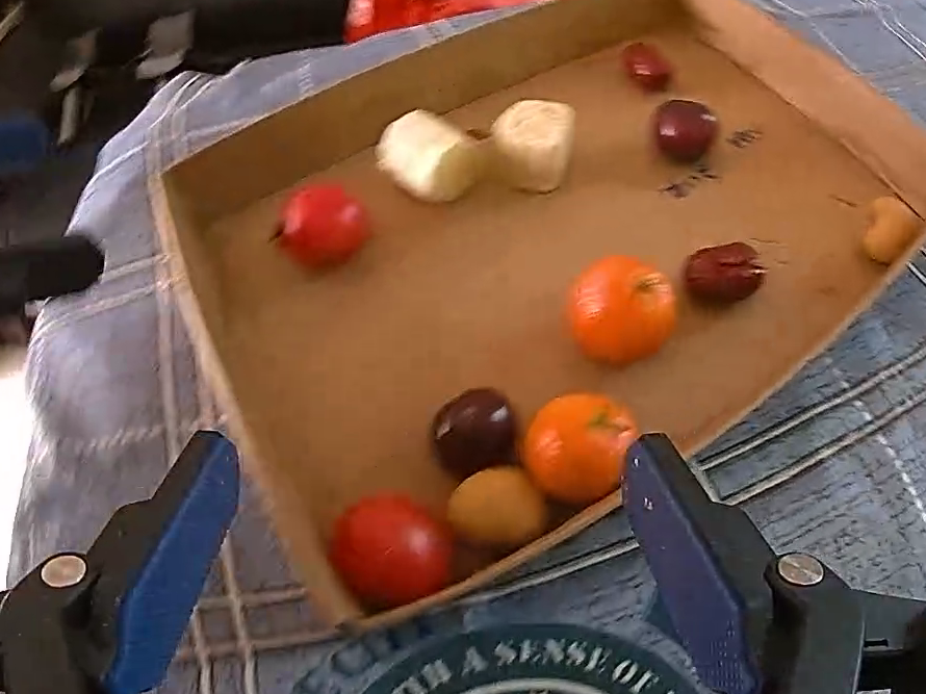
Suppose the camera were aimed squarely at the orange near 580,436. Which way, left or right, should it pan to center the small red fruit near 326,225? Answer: left
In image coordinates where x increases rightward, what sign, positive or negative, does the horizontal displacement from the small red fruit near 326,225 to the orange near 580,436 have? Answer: positive
